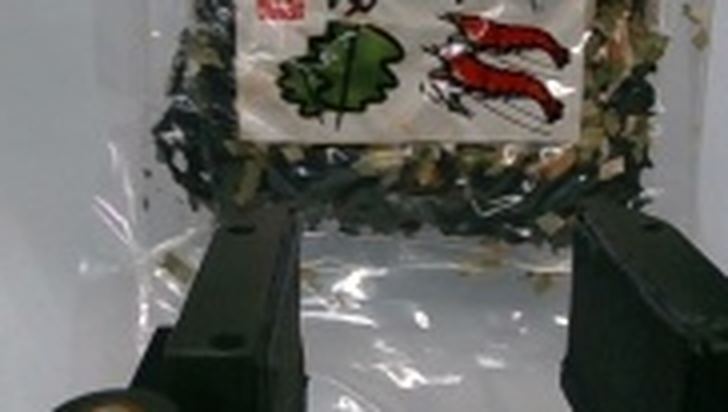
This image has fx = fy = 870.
Not the pixel distance, the real one: how far is point column 94, row 378 from point column 94, row 98? In mm, please. A rough figure will do. Don't use digits.
One hundred forty-two millimetres
Taking depth into account, what's the distance between point column 246, row 294 and point column 74, row 82? In mm, please. A rough figure will do. Don't use digits.
Three hundred six millimetres
Could you estimate how far point column 246, row 294 is from the camera? In mm, please. A rough figure will do. Don't use digits.
Eighty-two millimetres
Camera-to-point column 74, row 82 range? In mm, please. A rough figure will do. Don't use digits.
Three hundred sixty-two millimetres
Where along the depth axis is point column 262, row 258, counting from the camera? In mm, please. A rough figure will do. Don't use digits.
Eighty-nine millimetres
Who is nearer to the camera, point column 498, row 302 or point column 94, row 98?
Point column 498, row 302
What distance separates point column 94, row 378 from the camera? In mm, please. A rough figure will do. Don't use digits.
Two hundred fifty-three millimetres
What's the 3D distance point column 498, row 302 to point column 262, row 258? In mm, please. A rough figure will do. Don't use digits.
Two hundred millimetres
